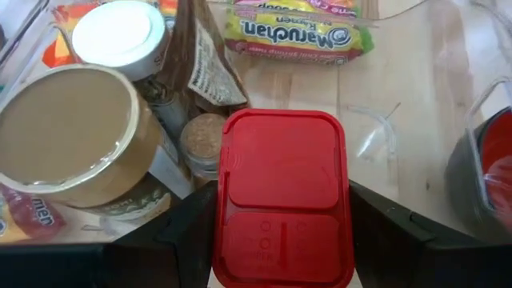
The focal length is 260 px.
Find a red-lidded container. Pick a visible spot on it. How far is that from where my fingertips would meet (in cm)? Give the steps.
Where the fingertips would meet: pixel (281, 191), depth ~ 11.0 cm
Red-lidded container: pixel (284, 196), depth ~ 8.9 cm
Ahead = object depth - fingertip depth = 8.9 - 11.0 = -2.1 cm
Right of the fingertips ~ -0.1 cm
Down from the fingertips ~ -0.2 cm
Total distance = sqrt(ahead**2 + right**2 + down**2) = sqrt((-2.1)**2 + (-0.1)**2 + (-0.2)**2) = 2.1 cm
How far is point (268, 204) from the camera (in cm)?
8.8
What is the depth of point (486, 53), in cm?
26.8
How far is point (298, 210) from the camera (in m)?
0.089
